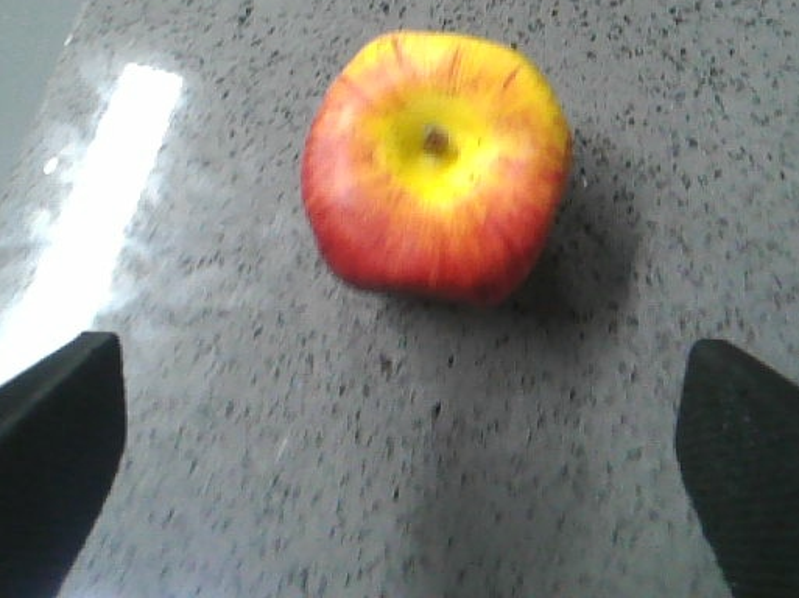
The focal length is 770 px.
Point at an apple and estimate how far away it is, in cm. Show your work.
Location: (436, 161)
Edge pixels: (305, 146), (566, 183)
Size in pixels = √((566 − 305)² + (183 − 146)²) = 264 px
Physical size ≈ 6.2 cm
Distance from the camera = focal length × physical size ÷ size in pixels = 770 × 6.2 ÷ 264 = 18.1 cm
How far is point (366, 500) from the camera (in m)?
0.218
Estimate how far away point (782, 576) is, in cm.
8.5
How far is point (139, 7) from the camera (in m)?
0.261
